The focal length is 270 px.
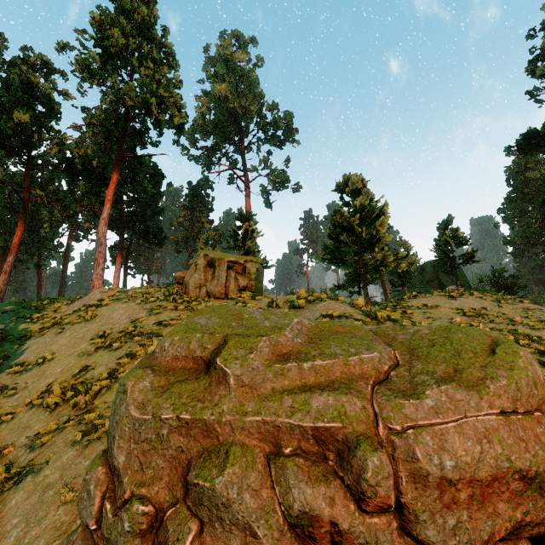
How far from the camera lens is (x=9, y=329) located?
42.2ft

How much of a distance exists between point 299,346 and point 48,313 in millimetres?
16020

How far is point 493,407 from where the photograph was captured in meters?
2.67

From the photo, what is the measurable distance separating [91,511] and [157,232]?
39.6 meters

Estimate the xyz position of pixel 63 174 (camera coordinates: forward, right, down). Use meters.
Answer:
(28.50, -21.86, -10.20)

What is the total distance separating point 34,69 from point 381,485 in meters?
44.4

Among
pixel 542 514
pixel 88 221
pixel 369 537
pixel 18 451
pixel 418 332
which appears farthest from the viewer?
pixel 88 221

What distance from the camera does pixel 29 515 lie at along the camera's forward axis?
15.3ft

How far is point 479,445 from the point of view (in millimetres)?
2439

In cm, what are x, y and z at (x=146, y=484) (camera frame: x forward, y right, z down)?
(264, -122, 206)

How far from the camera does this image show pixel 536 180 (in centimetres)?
5081

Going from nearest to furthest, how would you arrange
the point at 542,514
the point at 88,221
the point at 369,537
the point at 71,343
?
the point at 369,537, the point at 542,514, the point at 71,343, the point at 88,221

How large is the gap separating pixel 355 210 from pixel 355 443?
737 inches

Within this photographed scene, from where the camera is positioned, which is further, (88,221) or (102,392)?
(88,221)

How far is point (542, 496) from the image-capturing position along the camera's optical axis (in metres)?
2.51

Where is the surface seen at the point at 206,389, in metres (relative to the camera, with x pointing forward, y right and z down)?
(2.98, -0.72, 1.28)

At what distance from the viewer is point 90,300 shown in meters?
14.1

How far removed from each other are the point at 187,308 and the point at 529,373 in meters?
10.2

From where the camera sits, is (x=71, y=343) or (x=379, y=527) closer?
(x=379, y=527)

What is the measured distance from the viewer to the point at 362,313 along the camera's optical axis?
960 cm

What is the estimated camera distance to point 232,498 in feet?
7.70

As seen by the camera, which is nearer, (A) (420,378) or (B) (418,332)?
(A) (420,378)

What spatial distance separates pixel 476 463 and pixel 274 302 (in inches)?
359
